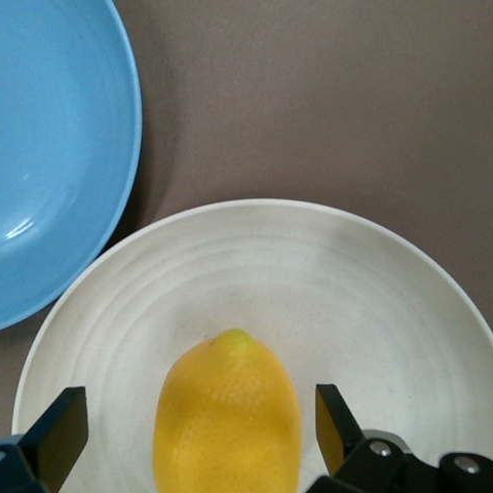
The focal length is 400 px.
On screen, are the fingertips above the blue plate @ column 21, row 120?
No.
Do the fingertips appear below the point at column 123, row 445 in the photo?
No.
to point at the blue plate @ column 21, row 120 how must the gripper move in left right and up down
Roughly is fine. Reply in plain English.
9 centimetres to the left and 12 centimetres up should do it.
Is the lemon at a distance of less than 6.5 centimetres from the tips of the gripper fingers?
Yes.
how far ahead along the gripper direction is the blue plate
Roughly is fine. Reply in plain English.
Roughly 4 centimetres ahead of the tips.
